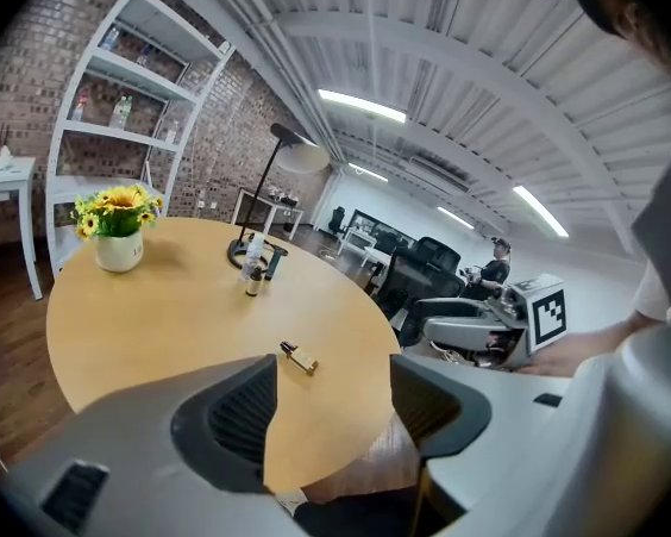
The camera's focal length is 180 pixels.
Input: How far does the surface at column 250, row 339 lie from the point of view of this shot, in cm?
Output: 32.2 centimeters
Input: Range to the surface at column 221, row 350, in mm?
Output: 269 millimeters
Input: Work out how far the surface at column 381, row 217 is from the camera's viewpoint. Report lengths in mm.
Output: 4998 millimeters
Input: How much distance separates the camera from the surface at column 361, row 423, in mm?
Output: 254 millimeters
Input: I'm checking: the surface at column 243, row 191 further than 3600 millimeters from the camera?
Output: no
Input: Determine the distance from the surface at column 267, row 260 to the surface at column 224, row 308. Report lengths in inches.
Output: 12.4 inches
